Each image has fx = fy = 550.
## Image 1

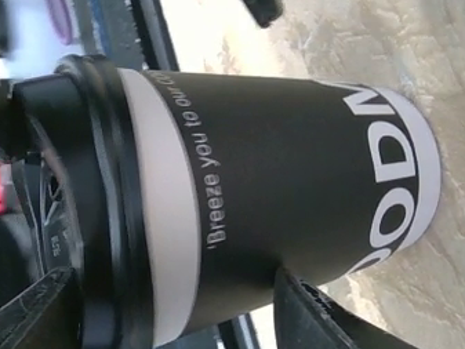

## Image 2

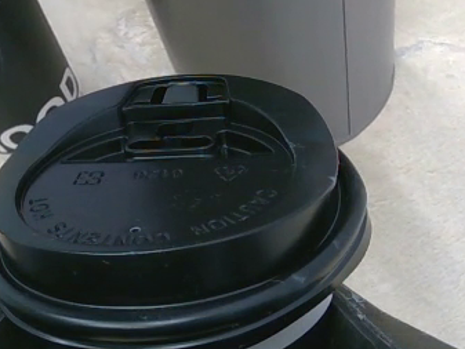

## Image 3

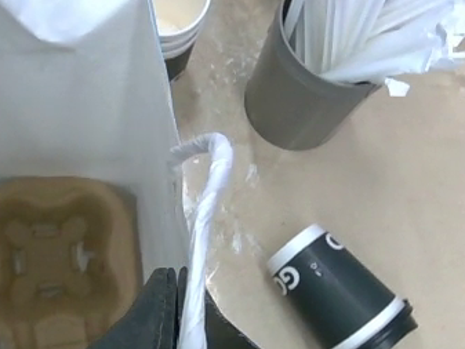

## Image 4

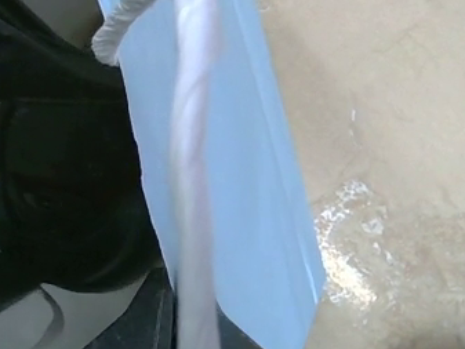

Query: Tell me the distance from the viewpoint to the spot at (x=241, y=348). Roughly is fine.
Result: 0.09 meters
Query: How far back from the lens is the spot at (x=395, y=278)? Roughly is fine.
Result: 0.43 meters
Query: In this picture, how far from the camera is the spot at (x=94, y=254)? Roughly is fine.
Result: 0.20 meters
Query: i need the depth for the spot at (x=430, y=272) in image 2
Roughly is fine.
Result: 0.22 meters
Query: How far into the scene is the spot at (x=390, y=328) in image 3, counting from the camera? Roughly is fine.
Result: 0.45 meters
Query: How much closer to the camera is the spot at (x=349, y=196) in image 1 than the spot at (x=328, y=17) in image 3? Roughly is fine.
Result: 0.27 meters
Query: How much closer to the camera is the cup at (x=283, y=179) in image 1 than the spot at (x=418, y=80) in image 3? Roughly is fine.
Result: 0.47 meters
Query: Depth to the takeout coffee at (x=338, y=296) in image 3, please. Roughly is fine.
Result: 0.46 meters
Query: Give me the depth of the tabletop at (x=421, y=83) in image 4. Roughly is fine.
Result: 0.44 meters
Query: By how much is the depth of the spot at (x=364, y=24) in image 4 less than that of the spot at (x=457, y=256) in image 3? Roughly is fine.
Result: 0.12 meters
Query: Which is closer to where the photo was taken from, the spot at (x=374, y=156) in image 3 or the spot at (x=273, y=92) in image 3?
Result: The spot at (x=273, y=92) in image 3
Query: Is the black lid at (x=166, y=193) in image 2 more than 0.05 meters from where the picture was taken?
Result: Yes
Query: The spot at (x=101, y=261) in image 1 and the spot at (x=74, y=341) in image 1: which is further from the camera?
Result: The spot at (x=74, y=341) in image 1
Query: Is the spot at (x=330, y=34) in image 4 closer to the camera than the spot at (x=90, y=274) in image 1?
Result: No
